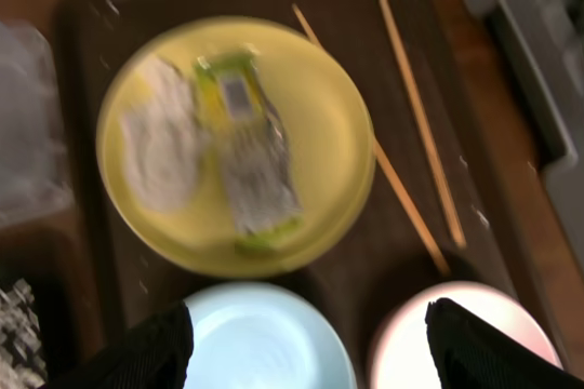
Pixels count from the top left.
The estimated depth of the yellow plate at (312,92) from the camera is 27 centimetres.
